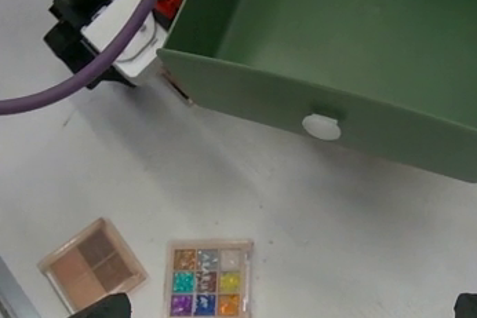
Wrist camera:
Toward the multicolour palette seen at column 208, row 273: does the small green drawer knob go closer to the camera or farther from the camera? farther
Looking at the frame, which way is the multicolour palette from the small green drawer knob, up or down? down
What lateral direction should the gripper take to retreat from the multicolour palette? right
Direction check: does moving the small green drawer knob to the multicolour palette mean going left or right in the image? left
